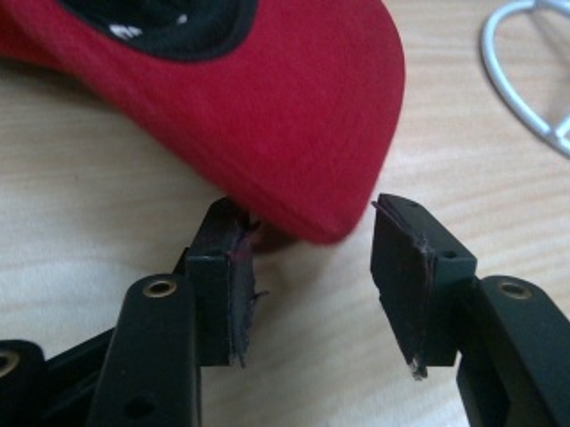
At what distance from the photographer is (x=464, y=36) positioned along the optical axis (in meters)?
0.217

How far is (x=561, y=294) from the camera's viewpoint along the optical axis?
148mm

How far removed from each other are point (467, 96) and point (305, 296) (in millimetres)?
135

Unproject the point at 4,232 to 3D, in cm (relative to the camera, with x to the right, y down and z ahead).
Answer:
(-9.1, 0.6, 12.2)

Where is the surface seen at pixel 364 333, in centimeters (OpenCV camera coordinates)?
(2.6, 3.9, 12.7)

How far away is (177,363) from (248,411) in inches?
2.61

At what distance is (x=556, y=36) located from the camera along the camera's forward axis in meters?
0.232

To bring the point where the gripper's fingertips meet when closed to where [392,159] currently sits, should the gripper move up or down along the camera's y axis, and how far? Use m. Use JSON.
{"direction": "up", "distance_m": 0.025}

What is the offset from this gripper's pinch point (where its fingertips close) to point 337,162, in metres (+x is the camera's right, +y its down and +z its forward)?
(0.010, -0.019, 0.017)

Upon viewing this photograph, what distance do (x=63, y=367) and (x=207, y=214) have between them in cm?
4.3

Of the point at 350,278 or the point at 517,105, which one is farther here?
the point at 517,105

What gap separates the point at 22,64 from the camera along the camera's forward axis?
155 millimetres

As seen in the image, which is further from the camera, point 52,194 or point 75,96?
point 75,96

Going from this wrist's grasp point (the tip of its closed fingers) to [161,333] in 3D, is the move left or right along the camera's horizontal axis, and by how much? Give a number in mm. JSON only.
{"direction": "left", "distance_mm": 27}

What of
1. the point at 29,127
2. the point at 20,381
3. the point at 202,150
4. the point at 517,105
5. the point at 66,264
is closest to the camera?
the point at 20,381

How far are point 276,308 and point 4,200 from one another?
0.098 metres

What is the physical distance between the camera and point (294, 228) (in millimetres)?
99

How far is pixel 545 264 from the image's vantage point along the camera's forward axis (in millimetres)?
153

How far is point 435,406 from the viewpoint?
0.120 meters

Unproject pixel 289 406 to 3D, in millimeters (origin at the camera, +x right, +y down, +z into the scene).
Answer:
(1, 57, 113)

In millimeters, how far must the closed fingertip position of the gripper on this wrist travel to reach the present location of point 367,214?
39

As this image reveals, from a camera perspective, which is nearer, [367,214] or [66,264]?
[66,264]

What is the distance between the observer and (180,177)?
143mm

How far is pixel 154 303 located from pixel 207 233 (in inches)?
0.82

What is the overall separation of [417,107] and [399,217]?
11.0cm

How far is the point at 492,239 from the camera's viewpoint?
0.155 m

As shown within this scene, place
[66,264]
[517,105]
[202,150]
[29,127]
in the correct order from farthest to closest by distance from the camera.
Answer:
[517,105]
[29,127]
[66,264]
[202,150]
